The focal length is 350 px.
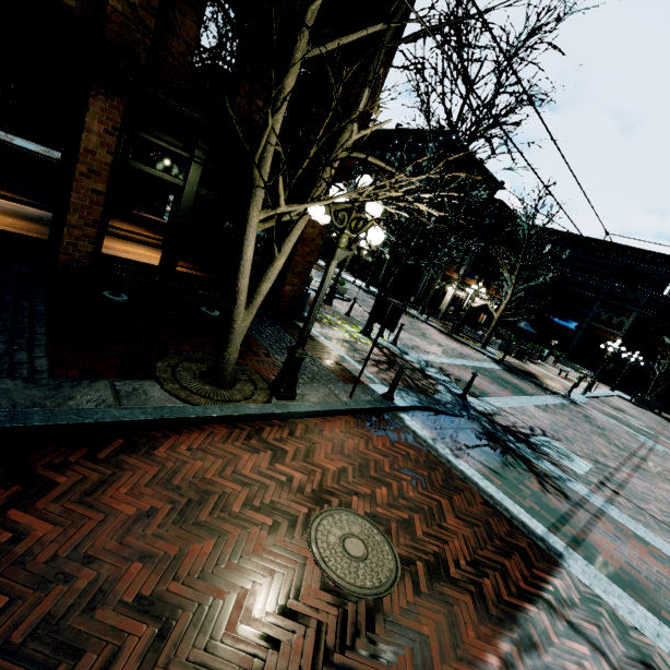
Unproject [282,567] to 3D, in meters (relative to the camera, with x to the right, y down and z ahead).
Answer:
(-0.48, 2.12, 3.17)

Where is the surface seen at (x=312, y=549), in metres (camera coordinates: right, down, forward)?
(-0.22, 2.14, 3.47)

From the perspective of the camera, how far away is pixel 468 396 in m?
10.9

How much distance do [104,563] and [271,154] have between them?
14.9 ft

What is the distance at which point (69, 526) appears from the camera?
2.79 metres

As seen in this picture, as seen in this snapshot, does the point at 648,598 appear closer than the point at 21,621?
No

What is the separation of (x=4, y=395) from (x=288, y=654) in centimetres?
365

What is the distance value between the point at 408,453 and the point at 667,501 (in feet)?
27.0

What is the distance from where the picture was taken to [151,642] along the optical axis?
232 cm

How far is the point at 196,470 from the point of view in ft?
12.6

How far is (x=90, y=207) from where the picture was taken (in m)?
6.56

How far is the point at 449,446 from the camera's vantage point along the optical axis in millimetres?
6945

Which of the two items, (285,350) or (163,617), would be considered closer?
(163,617)

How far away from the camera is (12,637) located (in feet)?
6.81

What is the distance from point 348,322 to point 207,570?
1107cm

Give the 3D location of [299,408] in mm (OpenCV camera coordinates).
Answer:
(-579, 1212, 5706)

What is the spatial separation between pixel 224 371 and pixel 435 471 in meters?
3.85

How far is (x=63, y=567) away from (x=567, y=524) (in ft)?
23.0

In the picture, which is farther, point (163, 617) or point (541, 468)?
point (541, 468)

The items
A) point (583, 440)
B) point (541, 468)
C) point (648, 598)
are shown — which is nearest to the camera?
point (648, 598)

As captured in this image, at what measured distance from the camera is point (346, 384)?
7.51 meters

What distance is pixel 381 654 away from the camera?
2.82 meters

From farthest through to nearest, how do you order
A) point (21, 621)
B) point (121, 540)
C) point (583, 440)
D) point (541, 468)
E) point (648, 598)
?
1. point (583, 440)
2. point (541, 468)
3. point (648, 598)
4. point (121, 540)
5. point (21, 621)
